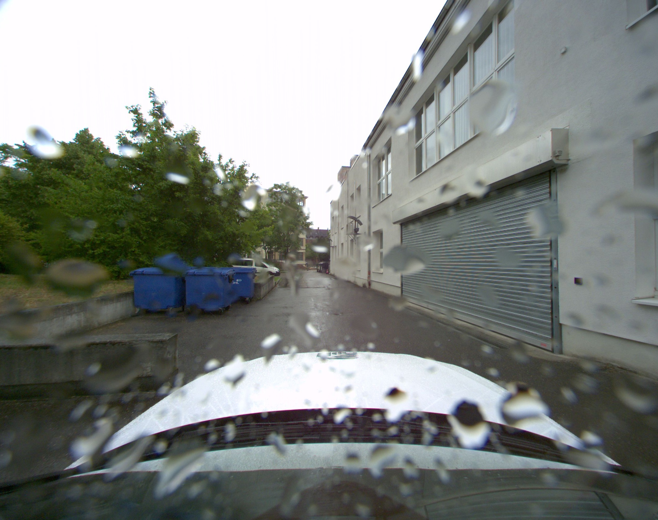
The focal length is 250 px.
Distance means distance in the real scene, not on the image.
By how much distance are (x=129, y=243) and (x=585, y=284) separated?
45.5 feet

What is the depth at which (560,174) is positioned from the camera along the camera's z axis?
4.20 m

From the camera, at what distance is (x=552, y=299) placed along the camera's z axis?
4296mm

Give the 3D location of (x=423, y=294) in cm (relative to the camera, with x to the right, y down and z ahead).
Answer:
(318, 124, 870)

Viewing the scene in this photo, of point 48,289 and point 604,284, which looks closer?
point 604,284

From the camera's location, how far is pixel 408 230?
9.95 meters

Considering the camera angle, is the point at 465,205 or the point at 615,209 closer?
the point at 615,209

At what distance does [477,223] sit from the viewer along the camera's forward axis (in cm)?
607

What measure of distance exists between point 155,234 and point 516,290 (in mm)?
13471

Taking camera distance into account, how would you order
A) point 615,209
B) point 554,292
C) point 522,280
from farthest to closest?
point 522,280
point 554,292
point 615,209

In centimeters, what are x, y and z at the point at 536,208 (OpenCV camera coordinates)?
(379, -92, 461)

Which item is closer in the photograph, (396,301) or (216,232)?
(396,301)

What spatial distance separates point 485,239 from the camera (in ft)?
19.2

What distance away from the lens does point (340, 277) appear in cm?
2415

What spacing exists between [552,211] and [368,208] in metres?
11.1

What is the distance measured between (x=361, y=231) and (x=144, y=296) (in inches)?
480

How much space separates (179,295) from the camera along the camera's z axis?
23.5ft

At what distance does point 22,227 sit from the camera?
1092cm

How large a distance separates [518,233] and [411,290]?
505cm

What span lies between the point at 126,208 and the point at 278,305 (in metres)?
7.41

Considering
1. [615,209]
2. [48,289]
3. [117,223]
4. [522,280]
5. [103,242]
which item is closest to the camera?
[615,209]

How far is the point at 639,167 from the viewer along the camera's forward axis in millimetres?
3401

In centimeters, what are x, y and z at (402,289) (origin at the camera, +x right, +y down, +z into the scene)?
(289, 127, 1037)
